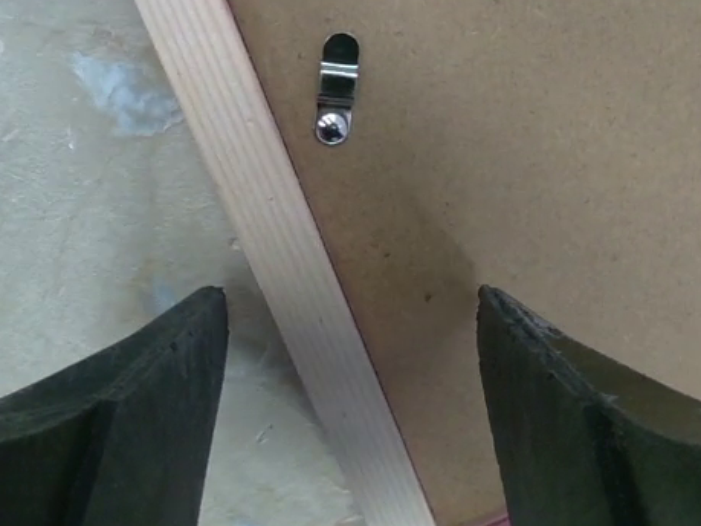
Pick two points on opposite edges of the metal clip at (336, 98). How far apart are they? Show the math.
Physical span ≈ 2.3 cm
Edge pixels: (331, 145), (343, 34)
Apparent span = √((343 - 331)² + (145 - 34)²) = 112 px
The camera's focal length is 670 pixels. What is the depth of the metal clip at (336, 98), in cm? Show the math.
Depth = focal length · physical span / apparent span = 670 · 2.3 / 112 = 13.8 cm
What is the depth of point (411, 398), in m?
0.161
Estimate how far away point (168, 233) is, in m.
0.150
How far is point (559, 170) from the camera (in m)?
0.149
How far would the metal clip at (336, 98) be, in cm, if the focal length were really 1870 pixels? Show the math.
Depth = focal length · physical span / apparent span = 1870 · 2.3 / 112 = 38.4 cm
